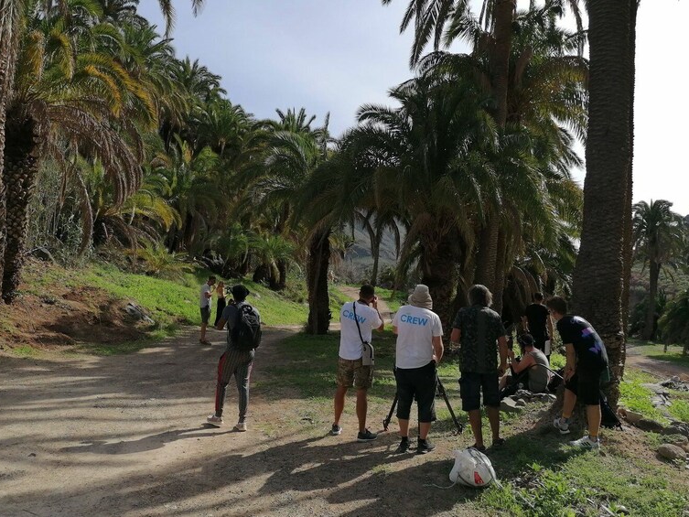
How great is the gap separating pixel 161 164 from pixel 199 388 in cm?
2355

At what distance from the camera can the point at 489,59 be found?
16212 mm

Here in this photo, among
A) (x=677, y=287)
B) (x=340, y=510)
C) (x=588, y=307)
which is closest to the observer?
(x=340, y=510)

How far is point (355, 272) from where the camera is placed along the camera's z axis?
245ft

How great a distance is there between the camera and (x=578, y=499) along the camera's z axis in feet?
15.2

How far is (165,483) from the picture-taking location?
4.84m

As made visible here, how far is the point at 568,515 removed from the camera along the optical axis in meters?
4.32

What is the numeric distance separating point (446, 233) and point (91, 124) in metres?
9.43

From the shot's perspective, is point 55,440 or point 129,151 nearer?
point 55,440

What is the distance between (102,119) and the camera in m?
14.2

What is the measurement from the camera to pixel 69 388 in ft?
27.3

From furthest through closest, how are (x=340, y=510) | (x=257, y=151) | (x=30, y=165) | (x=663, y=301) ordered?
(x=663, y=301), (x=257, y=151), (x=30, y=165), (x=340, y=510)

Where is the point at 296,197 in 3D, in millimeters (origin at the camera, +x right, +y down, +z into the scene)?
(-1517, -1918, 16727)

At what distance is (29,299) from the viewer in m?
13.2

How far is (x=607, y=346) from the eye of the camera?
680cm

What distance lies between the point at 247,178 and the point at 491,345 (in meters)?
15.1

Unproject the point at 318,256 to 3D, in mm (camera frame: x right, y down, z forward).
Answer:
(-888, -64, 18520)

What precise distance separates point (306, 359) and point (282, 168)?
7565 millimetres

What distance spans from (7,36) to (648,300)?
170 ft

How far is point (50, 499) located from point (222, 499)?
1.38 m

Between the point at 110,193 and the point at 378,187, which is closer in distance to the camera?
the point at 378,187

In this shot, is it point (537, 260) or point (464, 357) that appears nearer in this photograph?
point (464, 357)

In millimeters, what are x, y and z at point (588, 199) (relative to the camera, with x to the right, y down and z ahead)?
(3253, -780, 7105)
